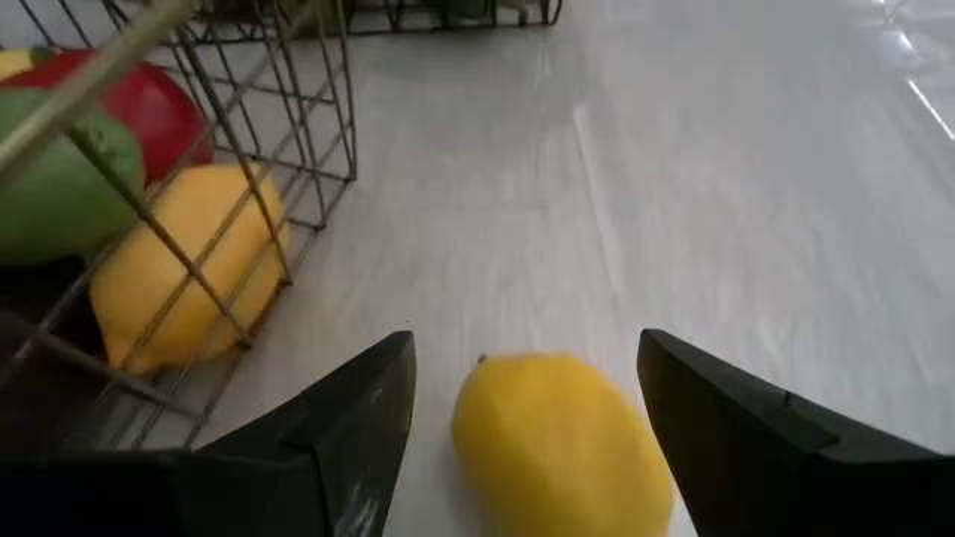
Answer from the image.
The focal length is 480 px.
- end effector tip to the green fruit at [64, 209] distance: 12.9 centimeters
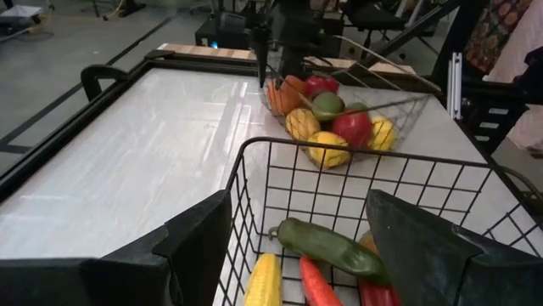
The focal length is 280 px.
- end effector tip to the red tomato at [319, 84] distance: 40.5 centimeters
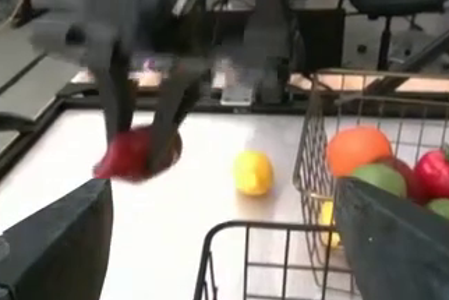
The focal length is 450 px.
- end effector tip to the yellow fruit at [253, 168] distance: 44.0 centimeters
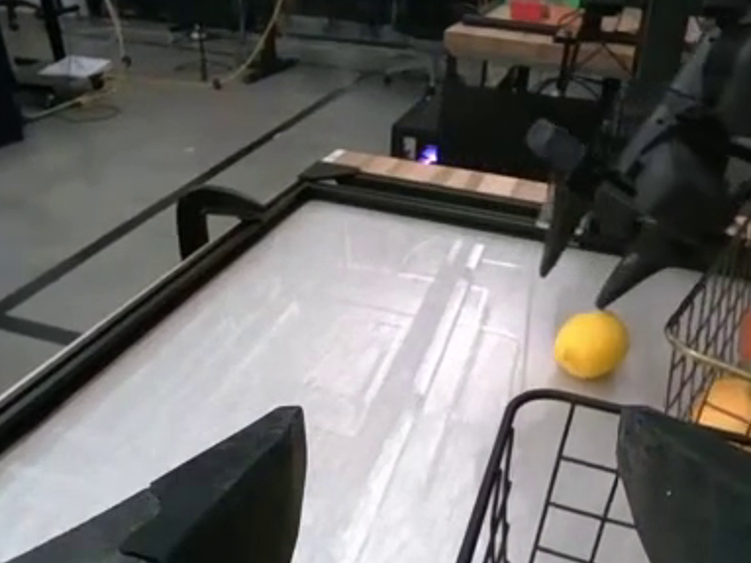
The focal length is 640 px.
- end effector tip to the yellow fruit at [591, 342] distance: 40.5 centimeters
